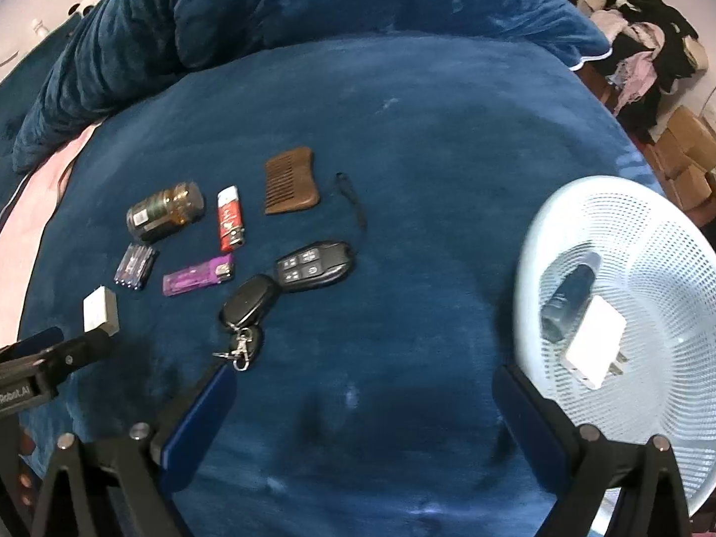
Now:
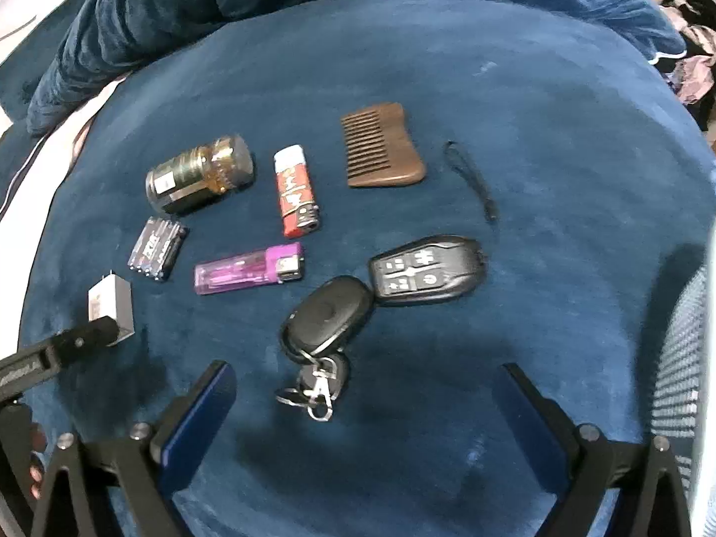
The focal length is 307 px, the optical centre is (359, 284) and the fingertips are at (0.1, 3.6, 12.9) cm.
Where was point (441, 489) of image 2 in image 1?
[325, 421]
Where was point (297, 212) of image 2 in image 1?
[230, 234]
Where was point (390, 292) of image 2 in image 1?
[287, 281]
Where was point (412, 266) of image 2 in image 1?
[301, 262]
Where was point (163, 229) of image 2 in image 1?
[140, 252]
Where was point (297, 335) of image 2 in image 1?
[227, 315]
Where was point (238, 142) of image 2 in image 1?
[192, 186]
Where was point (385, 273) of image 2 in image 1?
[284, 269]
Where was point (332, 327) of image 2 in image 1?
[248, 307]
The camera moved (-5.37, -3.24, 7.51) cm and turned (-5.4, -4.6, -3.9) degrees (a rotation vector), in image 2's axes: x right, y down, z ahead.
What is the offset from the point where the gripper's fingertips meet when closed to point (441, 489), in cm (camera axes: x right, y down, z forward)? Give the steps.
In image 1: (325, 421)
Lens distortion: too large to triangulate
Depth by eye ≈ 12.8 cm
Right of the camera ≈ 4.2 cm
Down from the camera ≈ 10.6 cm
Offset = (right, down, depth) − fingertips = (4.2, 10.6, 12.8) − (0.1, 3.6, 12.9) = (4.1, 7.0, -0.1) cm
Is that point where the fingertips would close? no
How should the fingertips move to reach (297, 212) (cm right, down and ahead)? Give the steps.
In image 1: (230, 234)
Lens distortion: too large to triangulate
Depth by eye ≈ 19.1 cm
Right of the camera ≈ -4.0 cm
Down from the camera ≈ -4.6 cm
Offset = (right, down, depth) − fingertips = (-4.0, -4.6, 19.1) − (0.1, 3.6, 12.9) = (-4.1, -8.2, 6.2) cm
Is that point where the fingertips would close? no
